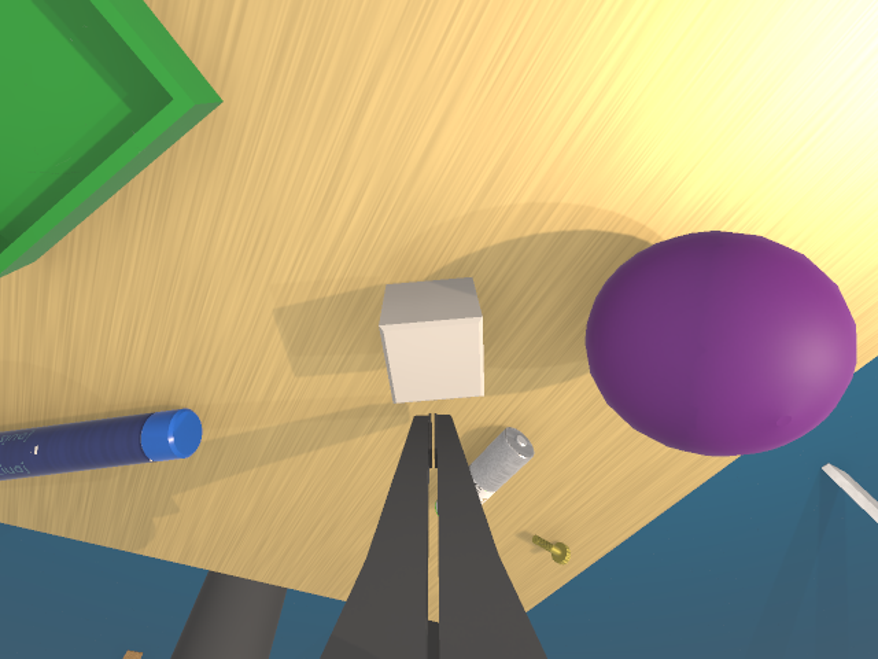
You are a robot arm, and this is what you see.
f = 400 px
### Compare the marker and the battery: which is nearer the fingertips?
battery

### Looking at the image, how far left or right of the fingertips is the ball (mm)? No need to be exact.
57 to the right

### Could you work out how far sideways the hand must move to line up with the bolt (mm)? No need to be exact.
59 to the right

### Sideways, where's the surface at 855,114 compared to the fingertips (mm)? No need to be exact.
110 to the right

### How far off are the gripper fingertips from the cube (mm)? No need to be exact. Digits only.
49

